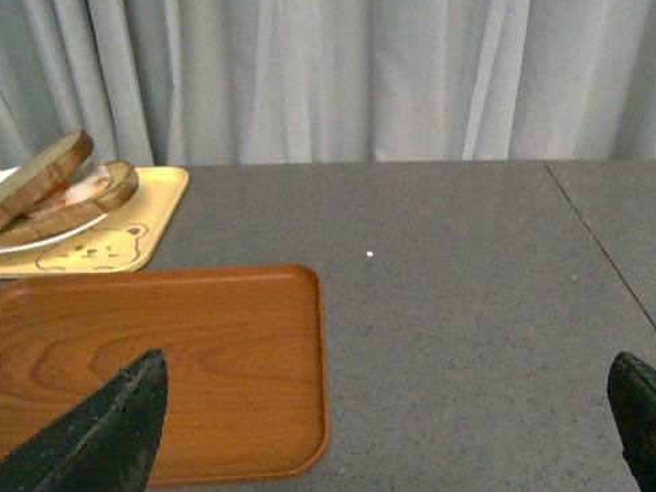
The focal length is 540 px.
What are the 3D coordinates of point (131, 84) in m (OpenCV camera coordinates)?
(-0.247, -0.203, 0.676)

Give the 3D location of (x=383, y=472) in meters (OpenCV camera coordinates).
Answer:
(0.036, 0.146, 0.342)

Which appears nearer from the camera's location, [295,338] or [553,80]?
[295,338]

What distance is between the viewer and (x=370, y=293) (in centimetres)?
49.4

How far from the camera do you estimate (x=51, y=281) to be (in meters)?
0.521

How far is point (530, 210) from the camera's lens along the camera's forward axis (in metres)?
0.614

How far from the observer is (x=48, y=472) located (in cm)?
6.8

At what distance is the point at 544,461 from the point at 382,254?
0.258 metres

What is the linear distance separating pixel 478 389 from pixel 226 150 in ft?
1.618

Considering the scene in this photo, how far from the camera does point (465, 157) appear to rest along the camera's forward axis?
71.4cm

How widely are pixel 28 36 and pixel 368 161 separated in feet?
1.479

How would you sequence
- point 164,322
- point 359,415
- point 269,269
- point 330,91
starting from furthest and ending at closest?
1. point 330,91
2. point 269,269
3. point 164,322
4. point 359,415

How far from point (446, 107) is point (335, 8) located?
0.181m

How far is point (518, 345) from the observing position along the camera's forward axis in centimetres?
43.2

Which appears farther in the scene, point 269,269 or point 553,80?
point 553,80

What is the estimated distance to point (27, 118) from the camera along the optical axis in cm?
72.3

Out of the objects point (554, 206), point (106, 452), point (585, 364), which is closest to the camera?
point (106, 452)

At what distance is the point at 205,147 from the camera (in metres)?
0.742

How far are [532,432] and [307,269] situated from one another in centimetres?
24.4

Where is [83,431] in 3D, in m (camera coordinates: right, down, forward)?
(-0.035, 0.026, 0.076)

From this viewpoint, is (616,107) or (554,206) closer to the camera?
(554,206)

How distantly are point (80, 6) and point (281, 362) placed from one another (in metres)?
0.493

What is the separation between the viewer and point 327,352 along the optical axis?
430 millimetres
